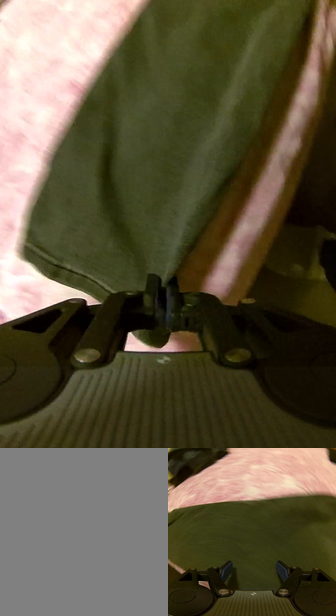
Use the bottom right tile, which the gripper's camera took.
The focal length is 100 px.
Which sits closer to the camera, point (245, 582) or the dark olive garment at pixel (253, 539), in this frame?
It's point (245, 582).
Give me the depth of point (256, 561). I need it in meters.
0.182 m, roughly.
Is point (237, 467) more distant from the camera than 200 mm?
Yes
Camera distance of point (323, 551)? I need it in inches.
Approximately 6.2 in.
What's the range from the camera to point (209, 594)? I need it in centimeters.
The depth is 5.1 cm.
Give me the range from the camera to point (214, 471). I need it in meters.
I'd estimate 0.414 m.
